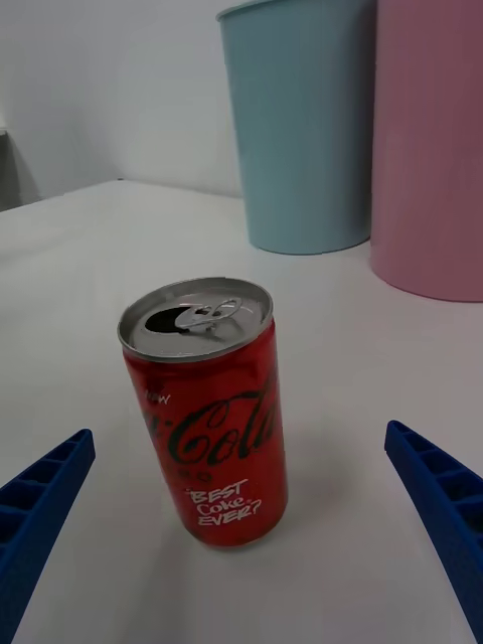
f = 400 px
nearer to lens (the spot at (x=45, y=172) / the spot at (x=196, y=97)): The spot at (x=196, y=97)
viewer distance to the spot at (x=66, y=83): 89.0 cm
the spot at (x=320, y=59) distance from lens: 32.9 cm
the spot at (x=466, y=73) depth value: 24.0 cm
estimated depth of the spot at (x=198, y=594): 15.4 cm
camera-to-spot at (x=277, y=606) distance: 14.7 cm
